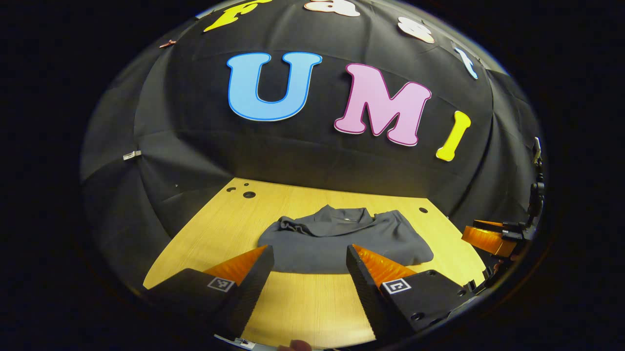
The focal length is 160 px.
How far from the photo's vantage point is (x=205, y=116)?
470 mm

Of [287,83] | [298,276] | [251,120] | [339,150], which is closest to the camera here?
[298,276]

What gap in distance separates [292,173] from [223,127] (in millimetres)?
367

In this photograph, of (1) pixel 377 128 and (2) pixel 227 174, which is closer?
(1) pixel 377 128

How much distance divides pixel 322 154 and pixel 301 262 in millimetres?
436

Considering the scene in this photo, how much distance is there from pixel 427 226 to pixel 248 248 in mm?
685

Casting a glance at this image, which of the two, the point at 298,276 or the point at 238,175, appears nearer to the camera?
the point at 298,276

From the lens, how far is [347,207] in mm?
611

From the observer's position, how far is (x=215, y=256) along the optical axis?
29.6 centimetres

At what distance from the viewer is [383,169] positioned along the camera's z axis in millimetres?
620

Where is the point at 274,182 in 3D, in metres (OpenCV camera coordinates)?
(-0.175, 0.019, 0.715)

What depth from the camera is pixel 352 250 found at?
0.138m

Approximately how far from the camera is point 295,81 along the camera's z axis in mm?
422

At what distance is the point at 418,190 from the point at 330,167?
1.628ft

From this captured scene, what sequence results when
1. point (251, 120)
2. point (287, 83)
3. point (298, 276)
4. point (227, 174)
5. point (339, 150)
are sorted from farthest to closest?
point (227, 174)
point (339, 150)
point (251, 120)
point (287, 83)
point (298, 276)

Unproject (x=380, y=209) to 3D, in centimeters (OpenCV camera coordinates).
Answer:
(29.6, 14.9, 61.8)

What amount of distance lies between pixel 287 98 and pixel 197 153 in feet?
1.627

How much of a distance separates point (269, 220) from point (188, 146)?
0.544 m

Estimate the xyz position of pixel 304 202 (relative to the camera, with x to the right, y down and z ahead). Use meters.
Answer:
(-0.029, 0.107, 0.615)

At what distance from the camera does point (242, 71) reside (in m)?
0.378

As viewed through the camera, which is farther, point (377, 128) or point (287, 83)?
point (377, 128)

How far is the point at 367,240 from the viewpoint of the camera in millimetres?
431

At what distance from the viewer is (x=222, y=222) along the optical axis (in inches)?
16.90
